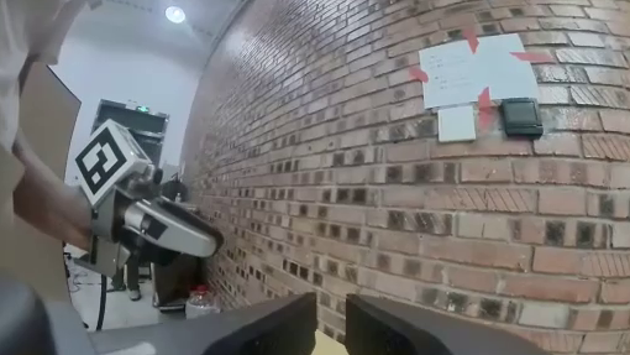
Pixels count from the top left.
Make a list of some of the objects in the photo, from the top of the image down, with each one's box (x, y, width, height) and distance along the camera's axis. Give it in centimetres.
1. white paper note: [419, 42, 63, 67], 38.9 cm
2. white paper sheet: [437, 104, 39, 38], 38.5 cm
3. clear plastic bottle: [185, 284, 35, 35], 111.5 cm

